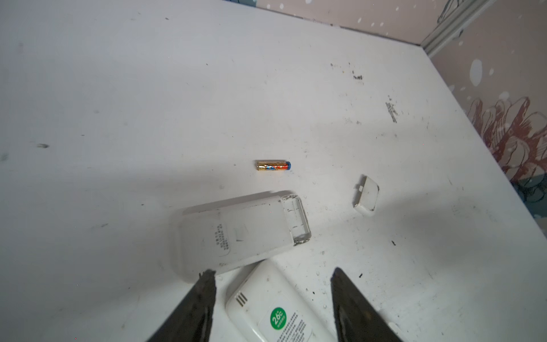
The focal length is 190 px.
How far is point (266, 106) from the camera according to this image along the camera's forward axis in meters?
0.28

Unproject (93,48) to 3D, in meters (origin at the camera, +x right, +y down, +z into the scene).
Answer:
(-0.206, -0.128, 0.221)

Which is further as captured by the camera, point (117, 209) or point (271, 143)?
point (271, 143)

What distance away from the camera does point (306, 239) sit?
0.21 metres

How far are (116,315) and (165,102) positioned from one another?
0.634 ft

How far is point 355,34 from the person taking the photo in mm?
460

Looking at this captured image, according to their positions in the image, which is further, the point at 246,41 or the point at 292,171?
the point at 246,41

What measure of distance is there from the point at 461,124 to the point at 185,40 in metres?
0.62

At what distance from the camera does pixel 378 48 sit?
47.1 centimetres

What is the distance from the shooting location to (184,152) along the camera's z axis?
0.21 metres

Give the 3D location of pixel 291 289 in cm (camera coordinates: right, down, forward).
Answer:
(1.8, 10.8, 18.1)

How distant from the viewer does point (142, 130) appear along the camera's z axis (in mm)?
204

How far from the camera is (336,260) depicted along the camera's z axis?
0.22 m

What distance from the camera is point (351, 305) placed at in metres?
0.07

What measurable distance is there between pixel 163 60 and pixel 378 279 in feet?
1.21

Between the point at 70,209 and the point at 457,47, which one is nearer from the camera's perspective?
the point at 70,209

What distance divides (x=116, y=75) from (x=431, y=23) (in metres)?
0.77

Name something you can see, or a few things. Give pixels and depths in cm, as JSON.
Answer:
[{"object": "white remote control", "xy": [266, 308], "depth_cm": 16.5}, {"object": "loose gold battery", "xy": [273, 165], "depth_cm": 23.2}]
